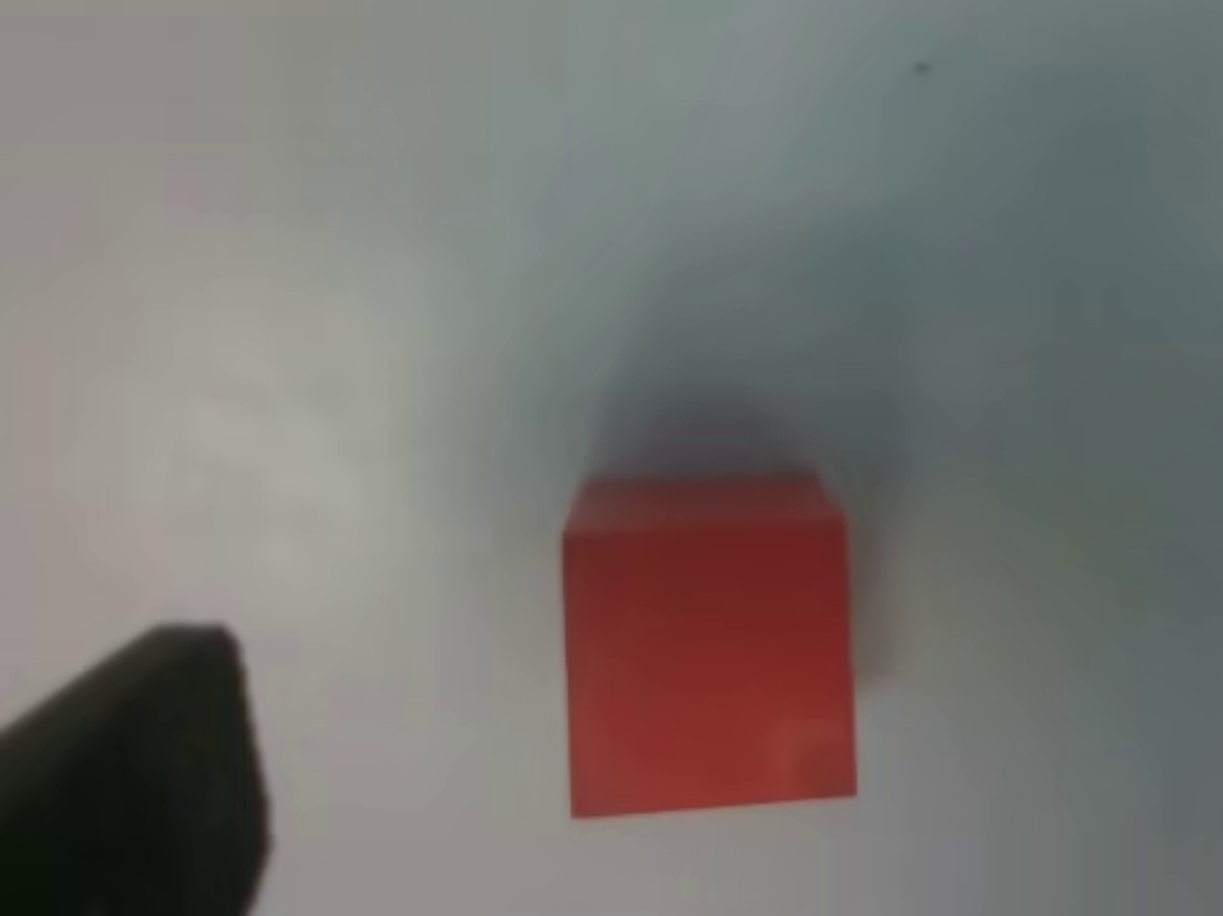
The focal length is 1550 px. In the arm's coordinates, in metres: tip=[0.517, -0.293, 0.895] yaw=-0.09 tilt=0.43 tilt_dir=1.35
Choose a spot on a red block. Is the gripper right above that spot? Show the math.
Red block: at (707, 648)
Spot straight below the gripper: (778, 541)
Error right in the picture ≈ -0.010 m
Error up in the picture ≈ -0.014 m
Picture right, in the arm's axes = (cos(yaw), sin(yaw)) = (cos(-0.09), sin(-0.09)) = (0.996, -0.090)
Picture up, in the arm's axes = (-sin(yaw), cos(yaw)) = (0.090, 0.996)
Move = error right * picture right + error up * picture up = -0.010 * (0.996, -0.090) + (-0.014) * (0.090, 0.996) = (-0.011, -0.013) m
New position = tip + move = (0.517, -0.293) + (-0.011, -0.013) = (0.506, -0.306) m
Length of the move = sqrt((-0.011)^2 + (-0.013)^2) = 0.017 m
Lined up (within 0.02 m)? 0.017 < 0.02, so yes
